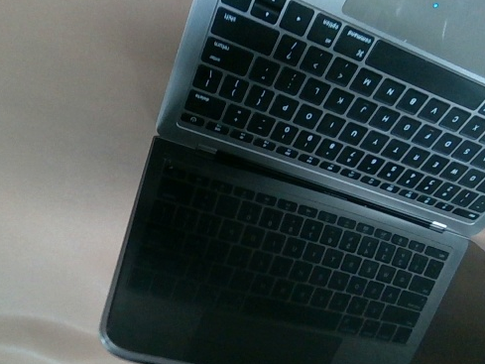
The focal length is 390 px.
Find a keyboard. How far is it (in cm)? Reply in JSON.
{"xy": [293, 82], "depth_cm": 25.8}
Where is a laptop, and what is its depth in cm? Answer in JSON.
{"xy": [346, 124], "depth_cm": 27.9}
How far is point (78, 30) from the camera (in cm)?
24.2
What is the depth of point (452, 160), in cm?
29.9
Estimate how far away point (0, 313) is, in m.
0.438
